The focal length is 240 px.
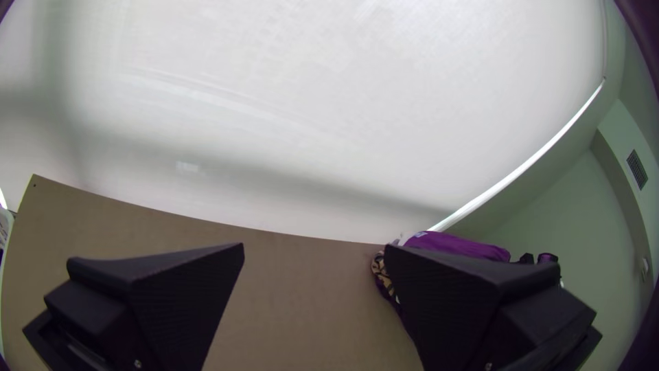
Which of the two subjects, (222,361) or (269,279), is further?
(269,279)

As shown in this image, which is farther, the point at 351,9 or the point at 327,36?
the point at 327,36

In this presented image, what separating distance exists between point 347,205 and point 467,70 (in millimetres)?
469

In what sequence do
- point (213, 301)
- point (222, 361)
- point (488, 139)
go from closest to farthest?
point (213, 301) < point (222, 361) < point (488, 139)

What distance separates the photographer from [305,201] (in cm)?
60.6

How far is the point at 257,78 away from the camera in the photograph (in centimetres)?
31.7

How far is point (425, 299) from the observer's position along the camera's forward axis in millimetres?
72

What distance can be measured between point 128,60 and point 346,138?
41.3 cm

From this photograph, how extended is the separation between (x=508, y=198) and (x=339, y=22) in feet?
4.263

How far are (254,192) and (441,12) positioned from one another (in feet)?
1.701

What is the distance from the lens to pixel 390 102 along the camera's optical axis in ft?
1.290

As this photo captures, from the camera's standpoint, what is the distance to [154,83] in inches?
10.71

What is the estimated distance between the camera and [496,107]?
1.401ft

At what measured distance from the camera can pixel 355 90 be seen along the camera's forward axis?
364 millimetres

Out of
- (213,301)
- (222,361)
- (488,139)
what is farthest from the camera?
(488,139)

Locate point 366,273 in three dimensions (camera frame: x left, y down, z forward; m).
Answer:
(-0.150, 0.231, 0.620)

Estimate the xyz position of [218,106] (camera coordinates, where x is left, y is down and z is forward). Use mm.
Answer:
(151, -133, 342)

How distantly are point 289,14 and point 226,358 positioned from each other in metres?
0.534

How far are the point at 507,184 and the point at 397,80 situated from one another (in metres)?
0.824

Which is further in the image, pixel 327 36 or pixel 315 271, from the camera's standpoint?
pixel 315 271

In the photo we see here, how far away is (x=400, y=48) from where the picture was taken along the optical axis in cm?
30.4

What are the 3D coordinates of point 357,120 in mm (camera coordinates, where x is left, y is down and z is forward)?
(-83, -129, 422)

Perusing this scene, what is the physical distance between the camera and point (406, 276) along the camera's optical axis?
87 mm
